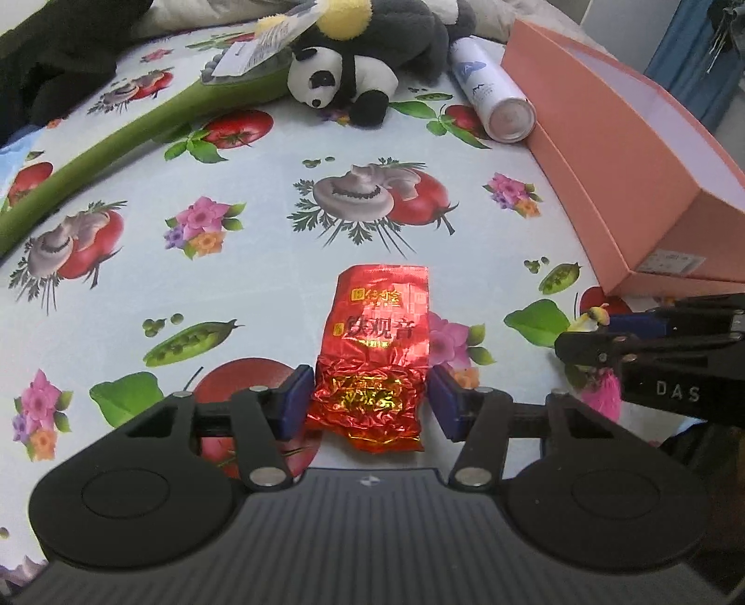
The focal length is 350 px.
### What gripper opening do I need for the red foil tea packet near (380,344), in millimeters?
51 mm

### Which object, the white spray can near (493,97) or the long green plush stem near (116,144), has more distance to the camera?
the white spray can

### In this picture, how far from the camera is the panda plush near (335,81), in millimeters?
276 mm

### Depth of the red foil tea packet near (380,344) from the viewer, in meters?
0.163 m

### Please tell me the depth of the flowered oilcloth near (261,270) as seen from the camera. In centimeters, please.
20.6 cm

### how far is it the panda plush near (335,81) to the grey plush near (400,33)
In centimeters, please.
8.9 cm

